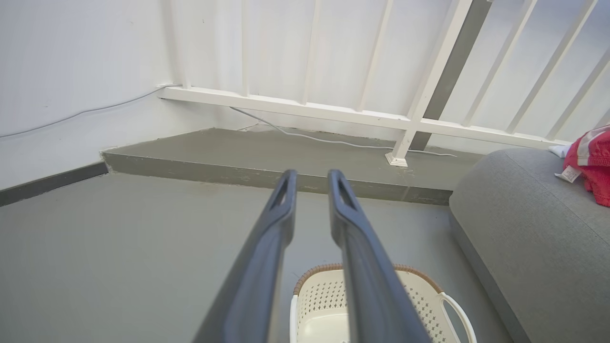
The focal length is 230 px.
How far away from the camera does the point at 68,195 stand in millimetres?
651

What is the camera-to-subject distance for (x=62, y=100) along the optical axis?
1.895 feet

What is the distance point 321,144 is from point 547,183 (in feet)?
2.198

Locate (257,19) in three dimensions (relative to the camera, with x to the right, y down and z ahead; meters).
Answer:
(-0.173, -0.523, 0.834)

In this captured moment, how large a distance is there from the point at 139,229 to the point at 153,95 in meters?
0.417

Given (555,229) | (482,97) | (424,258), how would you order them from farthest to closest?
(482,97) → (424,258) → (555,229)

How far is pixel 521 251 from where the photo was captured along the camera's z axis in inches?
17.50

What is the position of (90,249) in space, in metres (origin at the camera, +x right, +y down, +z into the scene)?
(-0.516, 0.210, 0.532)

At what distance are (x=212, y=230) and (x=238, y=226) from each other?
70mm

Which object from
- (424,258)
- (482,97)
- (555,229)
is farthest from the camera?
(482,97)

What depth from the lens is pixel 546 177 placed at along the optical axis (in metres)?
0.463

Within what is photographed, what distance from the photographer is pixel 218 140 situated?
865mm

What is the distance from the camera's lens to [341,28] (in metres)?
0.861

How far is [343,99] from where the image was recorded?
3.350 ft

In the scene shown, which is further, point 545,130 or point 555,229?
point 545,130

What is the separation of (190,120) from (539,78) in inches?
48.65

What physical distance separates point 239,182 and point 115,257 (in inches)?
14.78

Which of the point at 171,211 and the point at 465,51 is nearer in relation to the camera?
the point at 171,211

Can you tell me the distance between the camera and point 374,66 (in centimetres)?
70.4

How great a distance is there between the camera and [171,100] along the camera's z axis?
77.4 centimetres

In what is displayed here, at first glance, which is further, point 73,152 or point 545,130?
point 545,130

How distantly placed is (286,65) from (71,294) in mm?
925

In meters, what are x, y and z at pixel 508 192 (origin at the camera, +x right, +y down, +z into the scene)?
(0.455, 0.066, 0.502)
